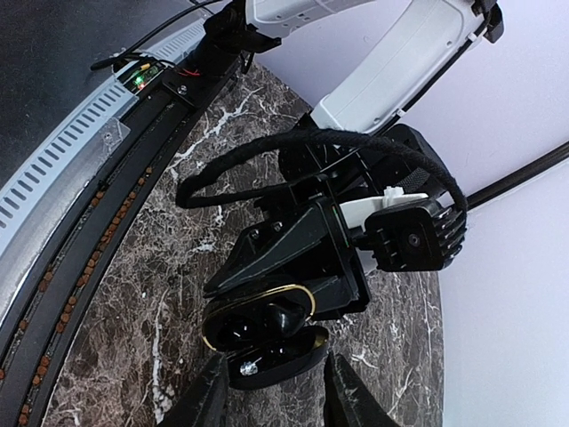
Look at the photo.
**Find the depth of the point at x=467, y=128. Use inches.**
25.2

**What distance separates the point at x=172, y=294 from the camera (inches)?**
10.9

**What's the distance from my viewpoint to the point at x=137, y=327 (inches)?**
9.5

**So how far away from us is the point at x=464, y=96 in this picture (inches)?**
22.9

**From the viewpoint of this shot, is the point at x=388, y=236 under 4 inches away?**
Nope.

**I'm checking: the point at x=112, y=33 further than 20 inches from the camera?**
Nope.

**The point at x=450, y=182 is how far from the camera (inches)?**
5.1

**Using depth, how far is the point at x=388, y=236 from the point at x=137, y=327 (inches)?**
8.7

